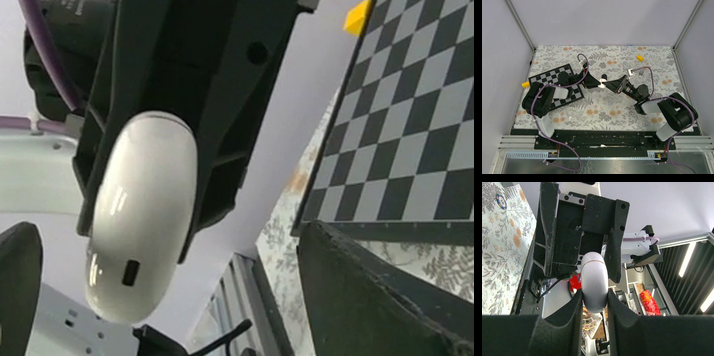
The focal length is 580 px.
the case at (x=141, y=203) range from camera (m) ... 0.141
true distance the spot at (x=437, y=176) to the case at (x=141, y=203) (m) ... 0.317
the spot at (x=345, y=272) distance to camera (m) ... 0.110
